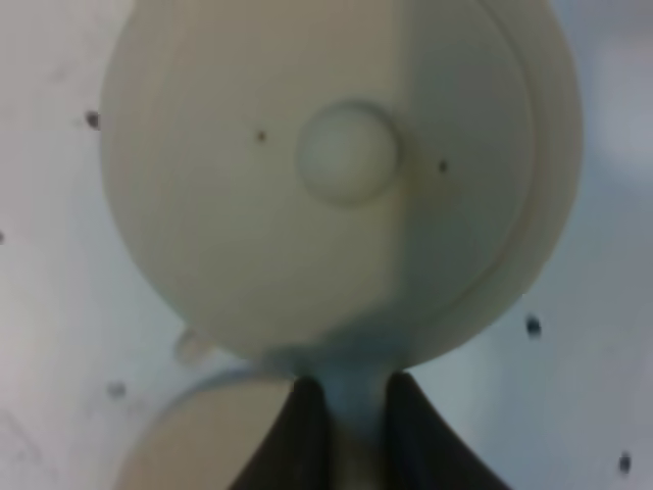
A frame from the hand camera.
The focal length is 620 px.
What's the depth to the point at x=9, y=379?
Options: 0.228 m | 0.111 m | 0.054 m
0.228 m

Would the point at x=91, y=70 be farther from the viewpoint than the point at x=555, y=464?
Options: Yes | No
No

Guess how far the point at x=507, y=439 is from the lens.
Options: 0.250 m | 0.163 m
0.250 m

Would the point at x=82, y=109 be more than 0.1 m from the camera in this shot?
Options: No | Yes
Yes

Not the pixel distance, the real one: how far is the point at x=9, y=379 from the point at x=37, y=215?
Options: 0.420 m | 0.116 m | 0.221 m | 0.061 m
0.061 m

